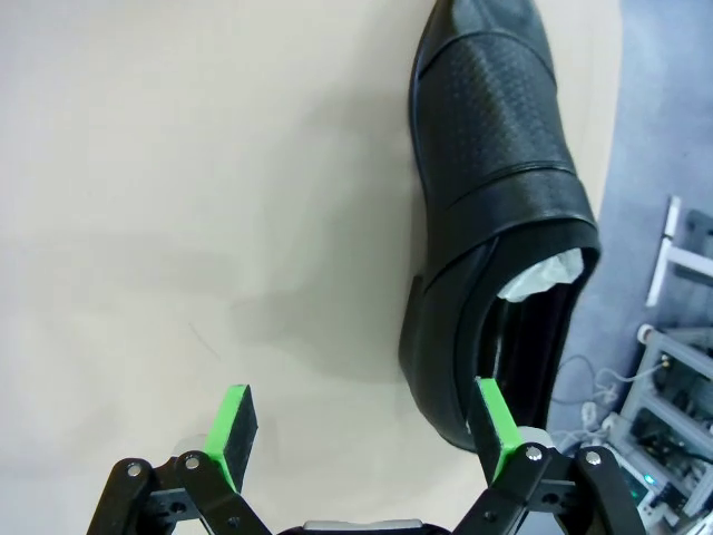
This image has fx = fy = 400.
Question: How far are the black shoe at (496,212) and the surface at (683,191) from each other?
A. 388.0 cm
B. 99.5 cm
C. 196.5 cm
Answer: C. 196.5 cm

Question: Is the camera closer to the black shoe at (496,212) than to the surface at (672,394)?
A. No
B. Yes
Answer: B. Yes

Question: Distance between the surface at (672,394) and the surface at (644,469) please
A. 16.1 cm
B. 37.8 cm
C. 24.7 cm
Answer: B. 37.8 cm

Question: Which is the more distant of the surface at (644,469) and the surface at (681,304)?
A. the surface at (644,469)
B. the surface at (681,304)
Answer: B. the surface at (681,304)

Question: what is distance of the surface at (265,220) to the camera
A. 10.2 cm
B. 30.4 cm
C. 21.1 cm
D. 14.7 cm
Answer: C. 21.1 cm

